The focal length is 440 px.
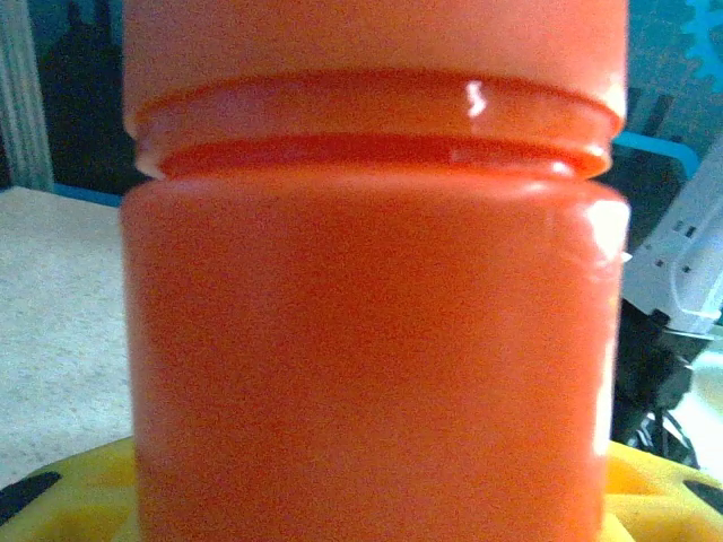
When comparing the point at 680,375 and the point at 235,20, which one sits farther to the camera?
the point at 680,375

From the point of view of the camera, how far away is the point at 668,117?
0.581 m

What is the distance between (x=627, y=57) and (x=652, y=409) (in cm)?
44.8

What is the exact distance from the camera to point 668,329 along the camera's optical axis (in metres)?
0.320

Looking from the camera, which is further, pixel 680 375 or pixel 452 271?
pixel 680 375

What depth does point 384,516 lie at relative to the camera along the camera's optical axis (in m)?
0.046

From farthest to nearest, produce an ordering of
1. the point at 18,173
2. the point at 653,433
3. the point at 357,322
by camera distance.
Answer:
the point at 18,173 > the point at 653,433 > the point at 357,322

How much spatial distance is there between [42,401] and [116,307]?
0.131 metres

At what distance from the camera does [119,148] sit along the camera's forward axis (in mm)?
664

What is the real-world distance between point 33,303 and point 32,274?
56mm

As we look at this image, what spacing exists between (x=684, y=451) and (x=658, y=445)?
70mm

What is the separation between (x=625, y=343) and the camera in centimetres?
33.9

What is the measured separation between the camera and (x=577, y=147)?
0.051 m

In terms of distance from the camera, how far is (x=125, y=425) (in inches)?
13.28

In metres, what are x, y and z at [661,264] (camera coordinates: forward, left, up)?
(0.328, -0.226, 0.004)

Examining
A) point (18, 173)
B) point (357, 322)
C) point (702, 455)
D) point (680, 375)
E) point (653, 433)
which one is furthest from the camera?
point (18, 173)

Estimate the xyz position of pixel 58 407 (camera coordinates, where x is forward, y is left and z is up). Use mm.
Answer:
(338, 236, -106)

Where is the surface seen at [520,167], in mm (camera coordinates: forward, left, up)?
(50, -18, 12)

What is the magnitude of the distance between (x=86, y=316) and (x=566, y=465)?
0.486 m

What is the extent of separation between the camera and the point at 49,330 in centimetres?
40.7

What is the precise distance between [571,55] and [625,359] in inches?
13.94

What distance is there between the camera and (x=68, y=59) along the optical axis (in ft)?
1.998
